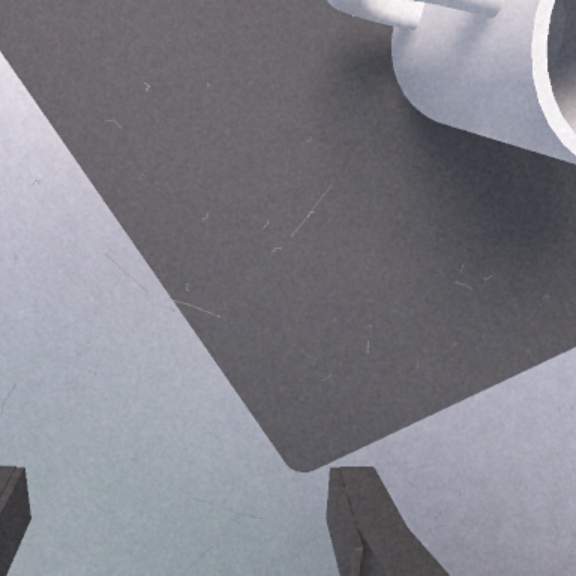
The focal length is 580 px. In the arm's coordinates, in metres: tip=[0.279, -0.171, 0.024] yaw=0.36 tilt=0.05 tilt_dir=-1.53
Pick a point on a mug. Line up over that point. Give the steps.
Mug: pixel (506, 69)
Going straight down, the gripper lands at: (200, 309)
Offset right in the image ~ 0.075 m
Offset up in the image ~ 0.103 m
Image right, in the arm's axes = (cos(yaw), sin(yaw)) = (cos(0.36), sin(0.36)) = (0.936, 0.352)
Image up, in the arm's axes = (-sin(yaw), cos(yaw)) = (-0.352, 0.936)
Move = offset right * image right + offset up * image up = 0.075 * (0.936, 0.352) + 0.103 * (-0.352, 0.936) = (0.034, 0.123) m
New position = tip + move = (0.279, -0.171) + (0.034, 0.123) = (0.313, -0.048) m
Length of the move = sqrt(0.034**2 + 0.123**2) = 0.128 m
Already lined up (within 0.02 m)? 0.128 >= 0.02, so no
